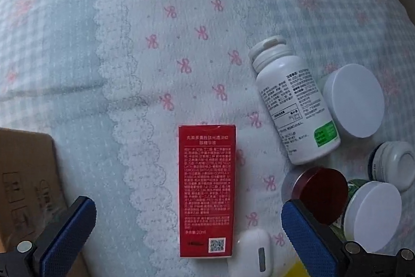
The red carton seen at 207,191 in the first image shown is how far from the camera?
The depth is 154 millimeters.

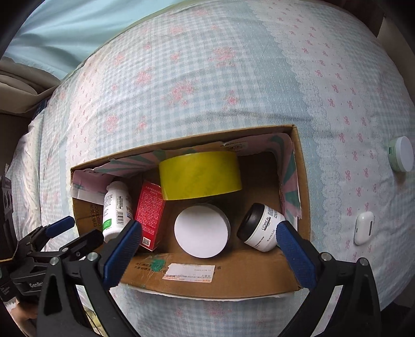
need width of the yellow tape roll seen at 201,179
That'd be about 42 millimeters.

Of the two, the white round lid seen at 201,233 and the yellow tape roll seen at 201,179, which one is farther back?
The white round lid is farther.

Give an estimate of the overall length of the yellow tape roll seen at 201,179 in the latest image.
My estimate is 87 millimeters.

